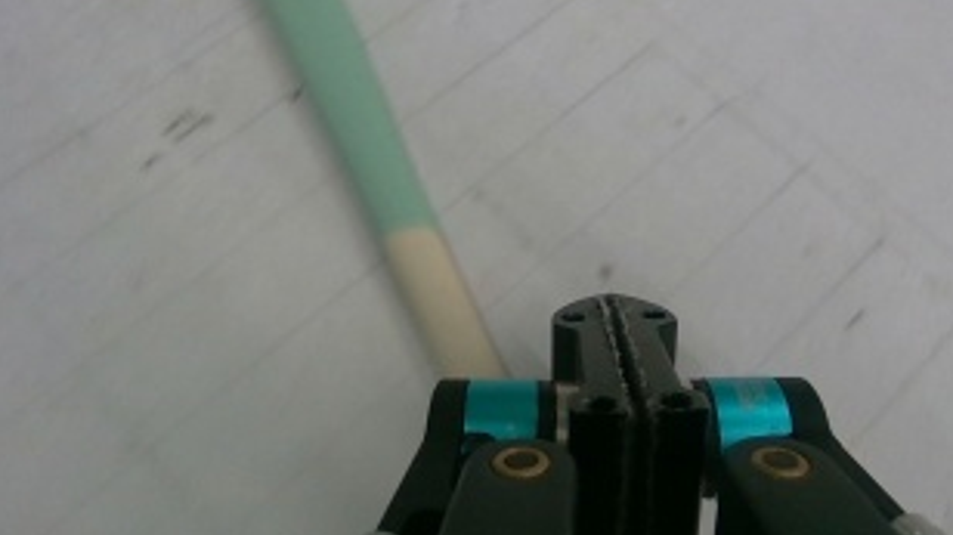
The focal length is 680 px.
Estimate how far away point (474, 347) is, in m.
0.114
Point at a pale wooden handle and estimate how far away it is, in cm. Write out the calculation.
Location: (444, 304)
Opposite edges: (348, 179), (407, 151)
Span in the image = √((407 - 348)² + (179 - 151)²) = 65 px
True span ≈ 1.2 cm
Distance from the camera = focal length · true span / span in the image = 680 · 1.2 / 65 = 12.6 cm
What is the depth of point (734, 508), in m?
0.068
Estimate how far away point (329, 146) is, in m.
0.126
